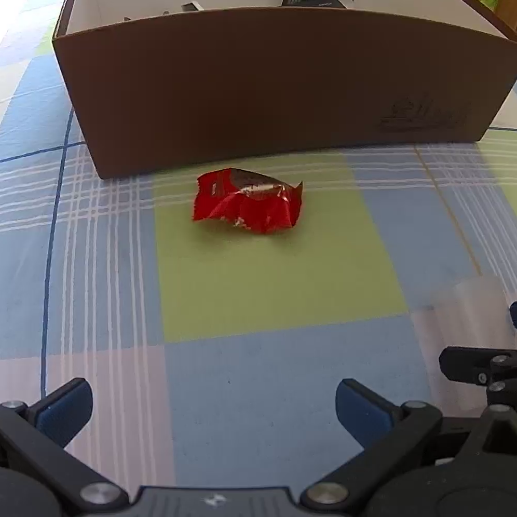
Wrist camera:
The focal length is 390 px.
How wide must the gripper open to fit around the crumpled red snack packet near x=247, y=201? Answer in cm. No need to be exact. 4 centimeters
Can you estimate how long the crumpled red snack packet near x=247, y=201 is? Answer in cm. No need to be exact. 6 centimeters
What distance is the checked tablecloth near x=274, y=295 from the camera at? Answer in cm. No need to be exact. 22 centimeters
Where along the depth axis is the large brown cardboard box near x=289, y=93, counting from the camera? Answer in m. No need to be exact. 0.22 meters
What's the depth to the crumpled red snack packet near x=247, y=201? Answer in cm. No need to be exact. 22 centimeters
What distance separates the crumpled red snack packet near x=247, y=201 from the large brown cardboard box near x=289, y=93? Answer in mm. 77 millimeters
